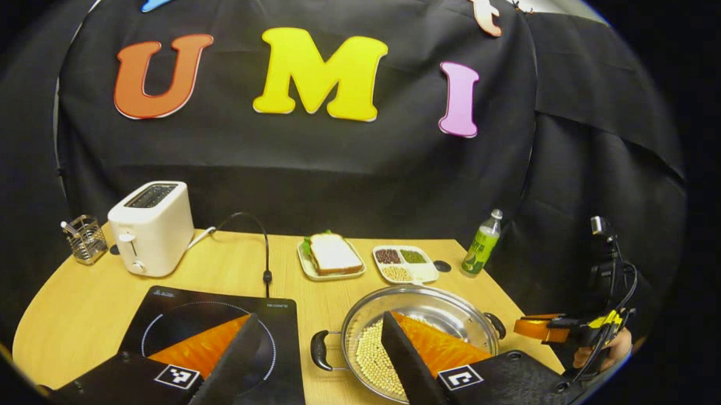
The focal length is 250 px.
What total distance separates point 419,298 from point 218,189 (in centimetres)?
63.0

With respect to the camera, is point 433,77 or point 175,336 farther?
point 433,77

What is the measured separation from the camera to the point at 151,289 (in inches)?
11.44

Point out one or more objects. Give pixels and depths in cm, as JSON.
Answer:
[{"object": "pot", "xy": [447, 310], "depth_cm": 41.6}, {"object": "induction cooktop", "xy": [291, 364], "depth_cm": 25.9}]

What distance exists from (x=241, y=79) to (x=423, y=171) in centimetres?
67.3

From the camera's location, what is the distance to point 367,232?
0.871 meters

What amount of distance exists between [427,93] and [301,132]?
443mm

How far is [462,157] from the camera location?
0.877 m

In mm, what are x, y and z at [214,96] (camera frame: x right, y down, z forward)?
(-394, -347, 550)

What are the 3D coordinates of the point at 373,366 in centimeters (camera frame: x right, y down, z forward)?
(3.0, 29.0, 31.0)

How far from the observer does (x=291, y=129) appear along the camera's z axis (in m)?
0.664

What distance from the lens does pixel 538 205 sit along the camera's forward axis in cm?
90.3

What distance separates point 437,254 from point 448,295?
0.300 meters

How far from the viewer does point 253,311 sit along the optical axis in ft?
1.091

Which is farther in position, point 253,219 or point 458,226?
point 458,226

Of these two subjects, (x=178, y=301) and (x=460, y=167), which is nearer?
(x=178, y=301)

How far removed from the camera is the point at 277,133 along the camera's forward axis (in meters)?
0.655

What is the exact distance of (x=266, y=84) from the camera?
1.937 ft
